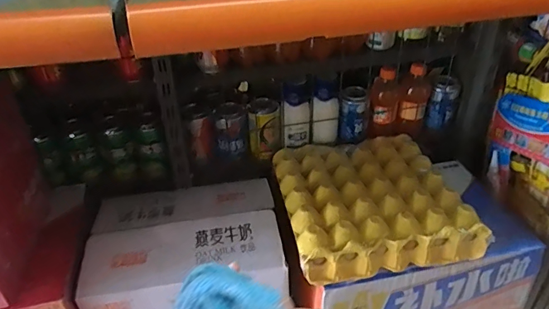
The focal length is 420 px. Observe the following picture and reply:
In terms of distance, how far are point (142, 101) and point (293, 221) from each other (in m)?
0.363

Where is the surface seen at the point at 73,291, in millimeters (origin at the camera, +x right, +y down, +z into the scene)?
(-290, 197, 610)

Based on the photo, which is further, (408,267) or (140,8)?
(408,267)

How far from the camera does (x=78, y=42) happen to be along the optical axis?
34.6 centimetres

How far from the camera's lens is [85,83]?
2.370ft

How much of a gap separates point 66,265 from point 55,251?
0.152ft

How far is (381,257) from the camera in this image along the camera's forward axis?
0.659 m

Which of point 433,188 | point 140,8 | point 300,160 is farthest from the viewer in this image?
point 300,160

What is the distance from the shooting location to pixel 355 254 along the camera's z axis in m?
0.651

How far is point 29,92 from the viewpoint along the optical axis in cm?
73.5

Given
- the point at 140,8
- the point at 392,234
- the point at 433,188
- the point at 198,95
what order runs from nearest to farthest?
1. the point at 140,8
2. the point at 392,234
3. the point at 433,188
4. the point at 198,95

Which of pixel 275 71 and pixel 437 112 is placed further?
pixel 437 112

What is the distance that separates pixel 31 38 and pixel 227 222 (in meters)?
0.435

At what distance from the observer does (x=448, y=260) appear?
678mm

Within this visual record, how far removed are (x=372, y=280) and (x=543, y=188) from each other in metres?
0.359

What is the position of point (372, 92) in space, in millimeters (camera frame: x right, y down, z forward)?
(193, -121, 831)

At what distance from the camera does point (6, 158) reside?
60.0 centimetres

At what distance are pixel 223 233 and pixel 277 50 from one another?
0.328 meters

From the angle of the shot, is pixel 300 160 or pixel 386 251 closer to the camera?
pixel 386 251

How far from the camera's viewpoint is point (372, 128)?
89.3 centimetres

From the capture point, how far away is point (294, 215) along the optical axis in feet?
2.258

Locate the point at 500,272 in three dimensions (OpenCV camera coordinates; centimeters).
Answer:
(38.5, 20.1, 72.1)

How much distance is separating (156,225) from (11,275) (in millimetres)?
216
